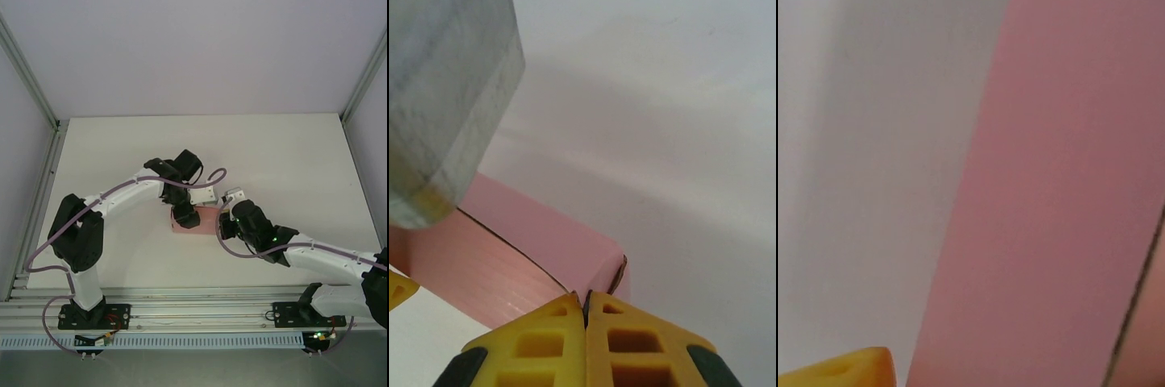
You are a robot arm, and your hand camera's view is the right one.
[INFO] tool tip to the box seen at 1090,216 (centimetres): 4
